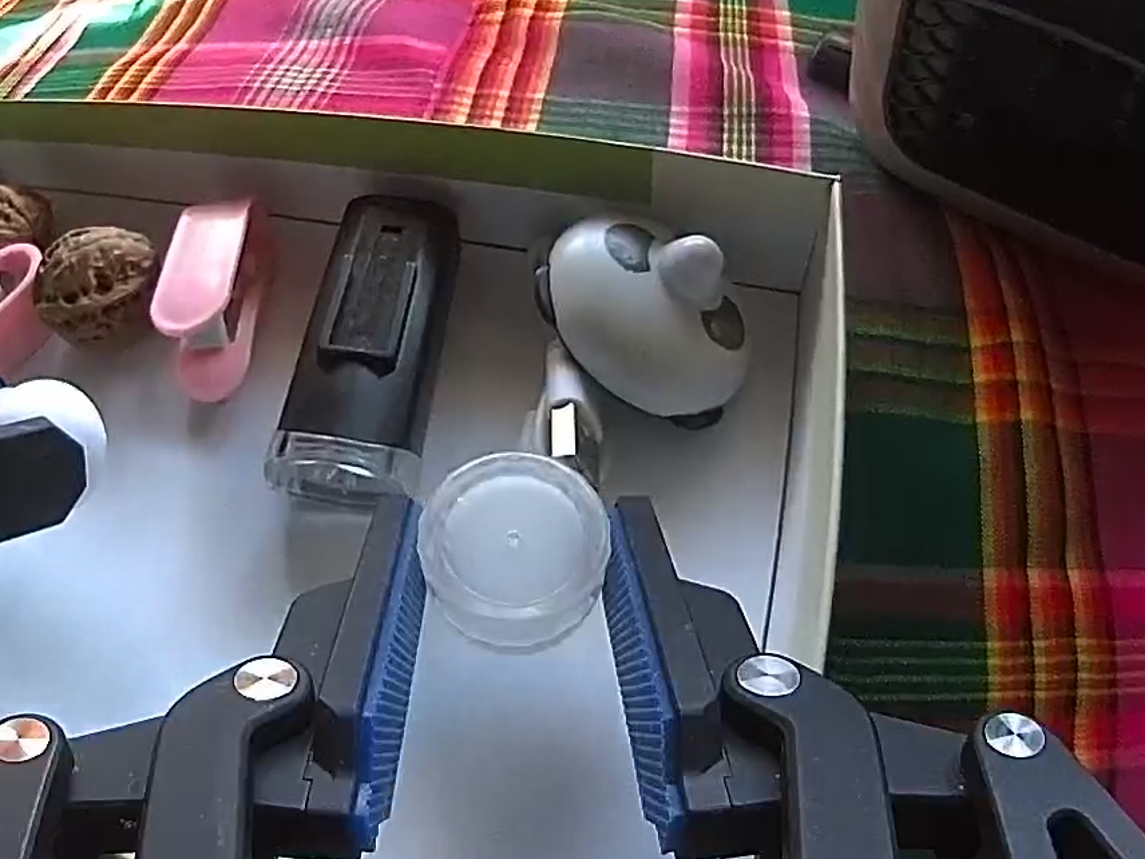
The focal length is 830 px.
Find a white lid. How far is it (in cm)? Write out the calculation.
Position in the image: (514, 537)
Opposite edges: (488, 645), (536, 455)
Apparent size = √((536 − 488)² + (645 − 455)²) = 196 px
Actual size ≈ 2.8 cm
Depth = focal length × actual size / apparent size = 830 × 2.8 / 196 = 11.9 cm
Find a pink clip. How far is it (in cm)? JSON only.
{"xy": [217, 270], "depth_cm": 16.2}
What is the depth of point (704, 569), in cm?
14.0
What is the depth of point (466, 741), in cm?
12.5
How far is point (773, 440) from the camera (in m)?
0.154
